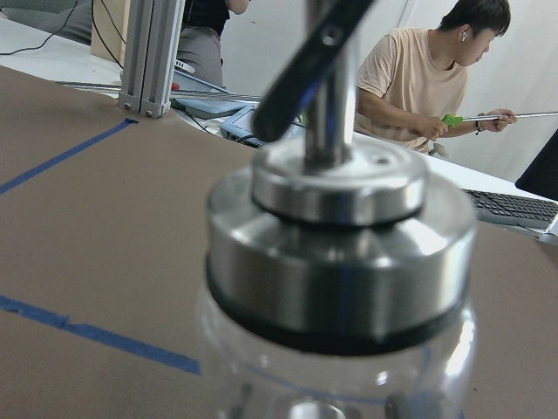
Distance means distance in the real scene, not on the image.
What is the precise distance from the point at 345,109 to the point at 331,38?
57 millimetres

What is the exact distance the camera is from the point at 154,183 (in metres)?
0.432

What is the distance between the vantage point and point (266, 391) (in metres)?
0.229

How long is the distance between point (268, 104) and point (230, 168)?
0.351 m

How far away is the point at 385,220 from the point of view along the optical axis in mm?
252

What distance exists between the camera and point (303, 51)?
0.566 ft

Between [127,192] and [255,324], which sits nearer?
[255,324]

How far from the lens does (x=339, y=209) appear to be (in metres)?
0.234

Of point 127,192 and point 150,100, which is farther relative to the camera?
point 150,100

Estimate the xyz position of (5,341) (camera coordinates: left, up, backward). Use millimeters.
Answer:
(157, -76, -229)

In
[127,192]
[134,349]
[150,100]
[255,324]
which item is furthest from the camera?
[150,100]

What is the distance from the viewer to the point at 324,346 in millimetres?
214

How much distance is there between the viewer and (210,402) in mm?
233

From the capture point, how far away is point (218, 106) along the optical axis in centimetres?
96.9

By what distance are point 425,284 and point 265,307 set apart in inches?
4.29

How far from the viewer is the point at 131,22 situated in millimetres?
525

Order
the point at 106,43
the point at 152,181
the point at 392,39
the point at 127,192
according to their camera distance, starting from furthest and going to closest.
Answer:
the point at 392,39, the point at 106,43, the point at 152,181, the point at 127,192

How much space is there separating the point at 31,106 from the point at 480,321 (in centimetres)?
57.5

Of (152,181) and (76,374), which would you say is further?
(152,181)

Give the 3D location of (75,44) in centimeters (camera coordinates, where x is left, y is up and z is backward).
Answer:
(63.3, 50.7, -124.3)

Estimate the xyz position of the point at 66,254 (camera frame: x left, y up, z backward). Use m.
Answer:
(0.160, -0.035, -0.303)

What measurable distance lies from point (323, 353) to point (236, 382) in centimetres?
6.1

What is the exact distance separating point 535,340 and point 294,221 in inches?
11.76
